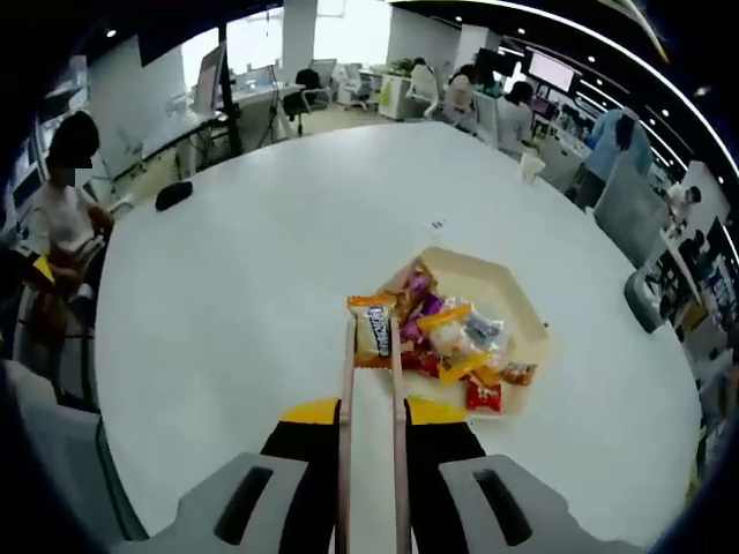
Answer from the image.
Q: Is the surface at [322, 117] less than 100 cm from the camera? Reply YES or NO.
A: NO
Q: Depth of the beige tray at [521, 302] from the viewer?
A: 27.0 cm
Q: Please report the distance between the lens and the surface at [438, 157].
A: 56.1 cm
Q: Could you tell me how far apart the surface at [438, 157] and the beige tray at [521, 302] really are?
A: 46.0 cm
